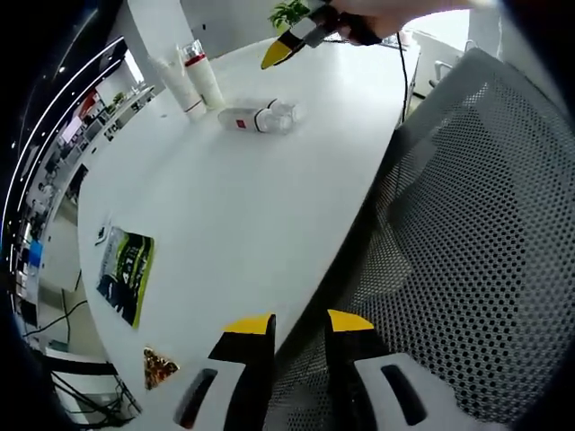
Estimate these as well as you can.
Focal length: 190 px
Measured from the camera, the closer of the standing pump bottle at [205, 79] and the white tabletop at [243, 224] is the white tabletop.
The depth at pixel [361, 297] is 0.141 meters.
The range from the camera to pixel [331, 157] is 0.196 meters.
